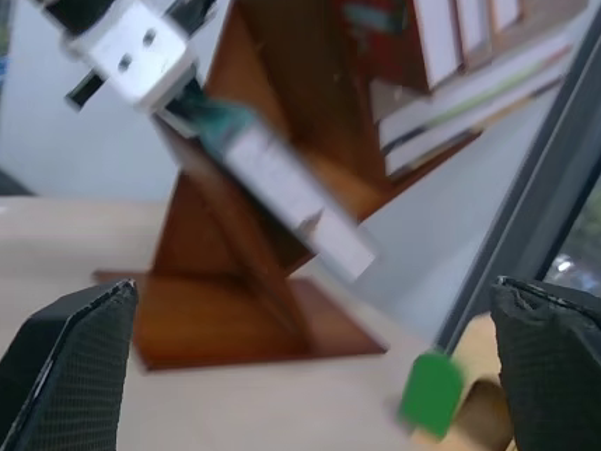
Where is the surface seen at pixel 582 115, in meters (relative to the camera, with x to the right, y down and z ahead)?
(0.372, -0.145, 0.760)

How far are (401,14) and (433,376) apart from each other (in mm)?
269

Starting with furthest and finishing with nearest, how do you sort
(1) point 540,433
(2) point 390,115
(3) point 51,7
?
(2) point 390,115, (3) point 51,7, (1) point 540,433

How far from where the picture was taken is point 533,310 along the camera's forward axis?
0.091 meters

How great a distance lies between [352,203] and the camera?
49.6cm

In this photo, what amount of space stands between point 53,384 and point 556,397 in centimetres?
6.9

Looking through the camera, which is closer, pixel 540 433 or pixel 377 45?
pixel 540 433

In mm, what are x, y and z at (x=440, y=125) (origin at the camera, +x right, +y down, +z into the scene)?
(122, -88, 497)

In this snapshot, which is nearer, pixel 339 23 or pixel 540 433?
pixel 540 433

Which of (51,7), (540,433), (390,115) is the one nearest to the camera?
(540,433)

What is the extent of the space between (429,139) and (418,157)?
0.018 meters

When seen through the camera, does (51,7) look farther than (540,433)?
Yes

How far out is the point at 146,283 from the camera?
53.6 cm

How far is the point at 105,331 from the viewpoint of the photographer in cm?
8.6

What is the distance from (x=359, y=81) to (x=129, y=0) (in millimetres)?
178

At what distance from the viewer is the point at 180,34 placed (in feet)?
1.063

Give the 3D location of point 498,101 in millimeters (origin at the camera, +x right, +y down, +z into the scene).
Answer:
(179, -113, 520)

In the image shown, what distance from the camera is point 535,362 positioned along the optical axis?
0.088 metres

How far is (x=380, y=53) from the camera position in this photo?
383 millimetres

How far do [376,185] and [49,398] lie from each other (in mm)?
444

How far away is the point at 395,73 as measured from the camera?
1.255ft

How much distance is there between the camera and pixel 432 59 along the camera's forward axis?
35.2cm
